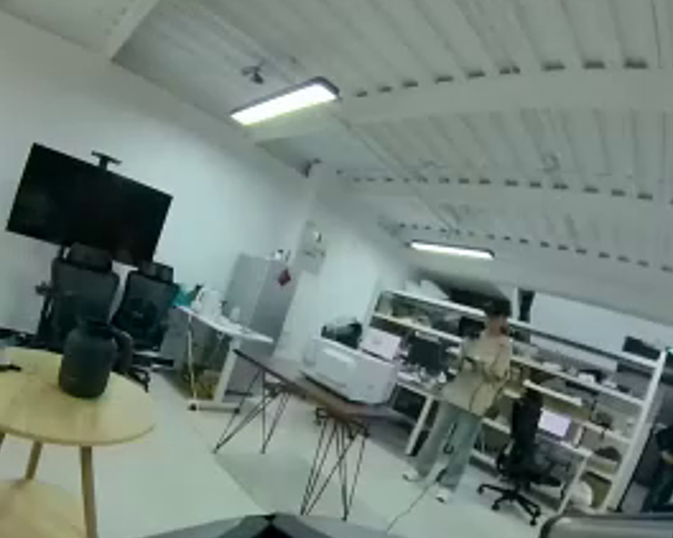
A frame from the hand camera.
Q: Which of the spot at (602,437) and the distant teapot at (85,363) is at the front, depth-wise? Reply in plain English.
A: Depth-wise, of the spot at (602,437) and the distant teapot at (85,363), the nearer is the distant teapot at (85,363).
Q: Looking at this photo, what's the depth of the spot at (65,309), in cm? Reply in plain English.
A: Seen from the camera, the spot at (65,309) lies at a depth of 224.0 cm.
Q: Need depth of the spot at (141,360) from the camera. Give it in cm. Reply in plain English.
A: From the viewpoint of this photo, the spot at (141,360) is 347.7 cm away.
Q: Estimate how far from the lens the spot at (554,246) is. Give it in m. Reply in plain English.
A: The z-distance from the camera to the spot at (554,246) is 4.690 m.
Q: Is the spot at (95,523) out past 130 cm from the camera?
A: no
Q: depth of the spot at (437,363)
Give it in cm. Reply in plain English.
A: In this image, the depth of the spot at (437,363) is roughly 460.6 cm.
